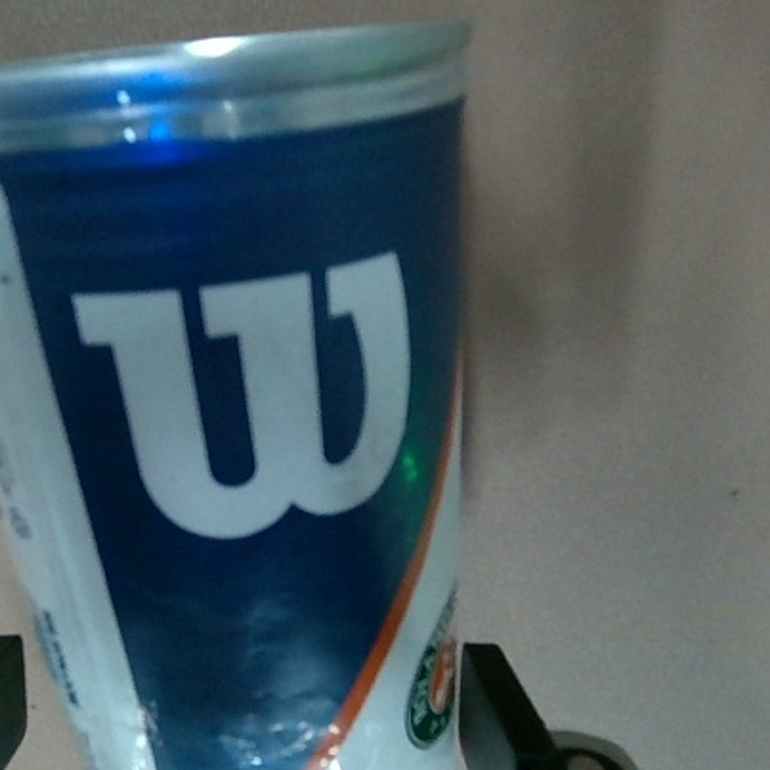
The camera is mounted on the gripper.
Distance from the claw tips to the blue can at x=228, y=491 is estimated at 9.4 centimetres.
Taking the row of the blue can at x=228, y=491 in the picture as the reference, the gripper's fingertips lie below it.
